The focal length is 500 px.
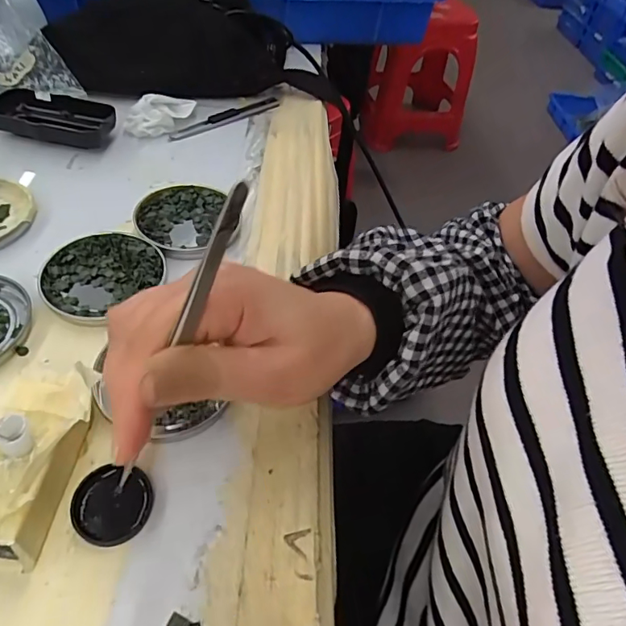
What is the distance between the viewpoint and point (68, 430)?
23.0cm

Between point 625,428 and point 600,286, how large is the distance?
0.188 ft

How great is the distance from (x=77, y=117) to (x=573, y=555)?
1.563 ft

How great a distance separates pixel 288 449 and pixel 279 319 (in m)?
0.10

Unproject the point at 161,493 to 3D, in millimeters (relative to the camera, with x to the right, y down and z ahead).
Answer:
(-74, 86, 249)

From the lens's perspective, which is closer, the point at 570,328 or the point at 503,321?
the point at 570,328

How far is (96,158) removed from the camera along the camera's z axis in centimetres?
41.9

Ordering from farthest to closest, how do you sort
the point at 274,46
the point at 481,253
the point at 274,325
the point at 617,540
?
the point at 274,46 > the point at 481,253 > the point at 274,325 > the point at 617,540

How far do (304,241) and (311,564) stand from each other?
217mm

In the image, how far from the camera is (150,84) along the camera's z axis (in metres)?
0.49

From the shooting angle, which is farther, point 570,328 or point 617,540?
point 570,328

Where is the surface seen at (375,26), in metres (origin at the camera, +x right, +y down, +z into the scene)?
(0.081, -0.375, 0.632)

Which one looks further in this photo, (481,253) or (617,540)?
(481,253)

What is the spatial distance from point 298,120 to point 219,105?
8.5 centimetres

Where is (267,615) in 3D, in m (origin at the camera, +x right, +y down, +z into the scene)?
(-0.020, 0.128, 0.227)

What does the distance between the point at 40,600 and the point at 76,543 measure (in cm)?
2.3

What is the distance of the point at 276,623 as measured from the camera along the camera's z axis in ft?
0.74

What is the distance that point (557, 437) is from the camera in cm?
20.1

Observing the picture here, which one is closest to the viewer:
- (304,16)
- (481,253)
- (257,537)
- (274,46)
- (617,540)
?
(617,540)

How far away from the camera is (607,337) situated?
7.88 inches

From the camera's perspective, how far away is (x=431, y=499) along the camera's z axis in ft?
1.36

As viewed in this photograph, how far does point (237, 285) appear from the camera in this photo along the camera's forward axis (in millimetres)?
205

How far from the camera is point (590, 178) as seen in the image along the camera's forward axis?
260mm
